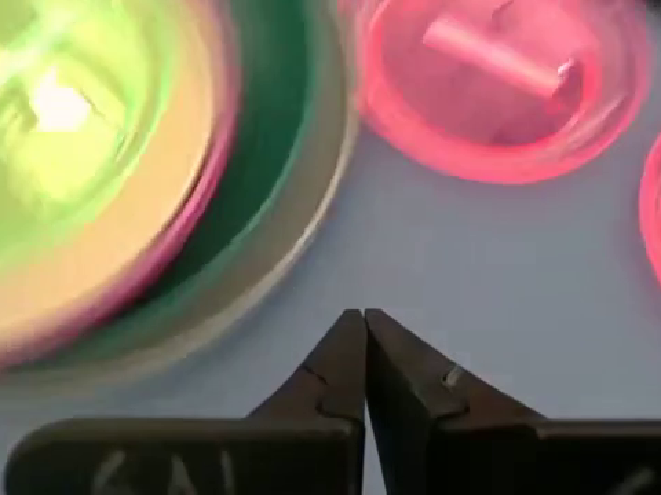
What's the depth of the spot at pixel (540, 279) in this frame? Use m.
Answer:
0.204 metres
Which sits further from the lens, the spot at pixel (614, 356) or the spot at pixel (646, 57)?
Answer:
the spot at pixel (646, 57)
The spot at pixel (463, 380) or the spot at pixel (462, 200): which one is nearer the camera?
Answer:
the spot at pixel (463, 380)
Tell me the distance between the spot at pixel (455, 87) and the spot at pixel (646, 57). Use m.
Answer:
0.111 metres
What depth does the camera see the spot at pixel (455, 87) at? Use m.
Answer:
0.225 metres
